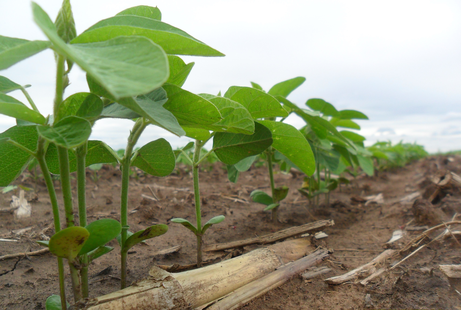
> How far does the young soybean plant at (151, 102) lie from the point of view of this shot? No need to be exact. Answer in a sentence.
The young soybean plant at (151, 102) appears at a camera distance of 171 mm.
> Is the green leaf at (149, 31) less than 400 mm from the camera?
Yes.
> For this image, determine the depth of the soybean plant at (279, 149). No need to be exact. Answer in a sentence.
The distance between the lens and the soybean plant at (279, 149) is 262 mm.
> The soybean plant at (279, 149) from the young soybean plant at (151, 102), distance? No need to be exact. Answer in a sentence.
A straight line from the soybean plant at (279, 149) to the young soybean plant at (151, 102) would be 121 mm long.
> Depth of pixel (60, 249) from the viewer? No need to be exact. Answer in a sentence.
Pixel (60, 249) lies at roughly 170 mm from the camera.
> Which of pixel (58, 246) and pixel (320, 260) is at the greater distance from the camera? Answer in a sentence.
From the camera's viewpoint, the farther of pixel (58, 246) and pixel (320, 260) is pixel (320, 260).
> What distance separates pixel (128, 52) from the camera? No need to be exact. Answer in a sentence.
Pixel (128, 52) has a depth from the camera of 133 mm.
